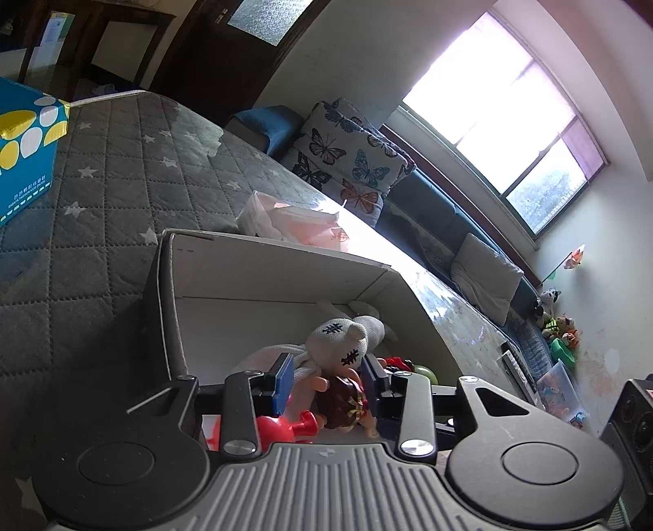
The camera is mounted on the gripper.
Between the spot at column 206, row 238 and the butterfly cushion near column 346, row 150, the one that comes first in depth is the spot at column 206, row 238.
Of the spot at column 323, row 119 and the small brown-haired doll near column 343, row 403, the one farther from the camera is the spot at column 323, row 119.
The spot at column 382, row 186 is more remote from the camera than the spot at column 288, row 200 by 4 feet.
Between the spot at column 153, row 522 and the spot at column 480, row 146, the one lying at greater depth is the spot at column 480, row 146.
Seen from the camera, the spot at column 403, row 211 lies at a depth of 6 feet.
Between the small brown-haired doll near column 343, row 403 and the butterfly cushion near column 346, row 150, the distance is 5 feet.
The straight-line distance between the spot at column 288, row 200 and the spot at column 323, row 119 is 4 feet.
